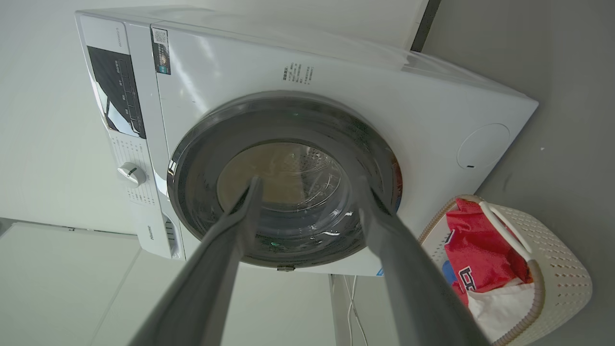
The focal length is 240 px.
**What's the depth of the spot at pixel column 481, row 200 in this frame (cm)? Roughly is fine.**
42

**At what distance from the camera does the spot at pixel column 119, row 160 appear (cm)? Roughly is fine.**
49

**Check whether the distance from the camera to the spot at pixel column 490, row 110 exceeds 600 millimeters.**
No

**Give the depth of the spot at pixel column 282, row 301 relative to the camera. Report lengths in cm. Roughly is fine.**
136

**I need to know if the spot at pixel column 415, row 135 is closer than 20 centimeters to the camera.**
No

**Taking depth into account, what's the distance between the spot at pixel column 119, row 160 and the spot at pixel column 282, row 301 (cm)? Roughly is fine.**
118

